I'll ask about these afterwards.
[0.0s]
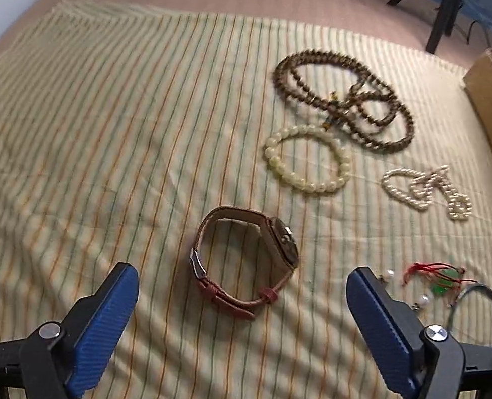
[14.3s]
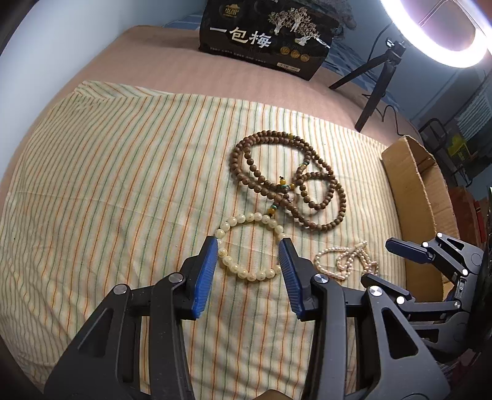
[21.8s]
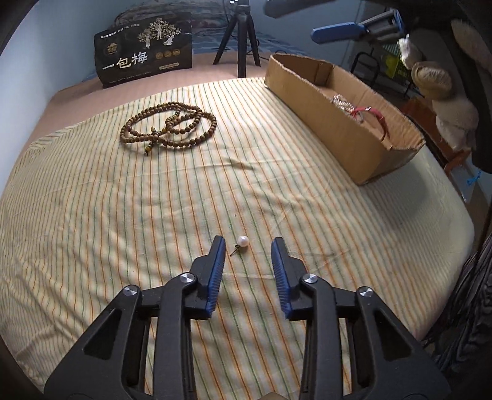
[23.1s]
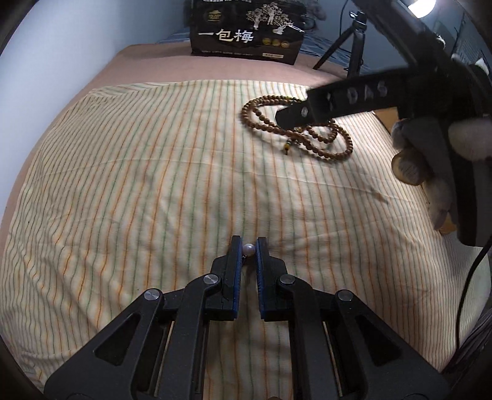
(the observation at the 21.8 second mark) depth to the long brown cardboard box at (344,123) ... 0.173 m.
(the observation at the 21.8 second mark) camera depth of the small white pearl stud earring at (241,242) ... 0.143 m.
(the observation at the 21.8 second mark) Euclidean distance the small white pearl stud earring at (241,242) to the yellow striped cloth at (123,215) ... 0.109 m.
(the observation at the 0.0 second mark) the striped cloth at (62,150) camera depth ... 0.189 m.
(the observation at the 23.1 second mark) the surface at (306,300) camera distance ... 0.061 m.
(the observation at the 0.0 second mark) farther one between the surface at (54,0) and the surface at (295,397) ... The surface at (54,0).
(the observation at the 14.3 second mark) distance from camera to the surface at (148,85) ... 0.203 m.
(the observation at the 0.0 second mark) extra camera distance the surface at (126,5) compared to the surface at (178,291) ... 0.106 m.
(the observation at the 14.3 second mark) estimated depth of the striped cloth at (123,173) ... 0.142 m.
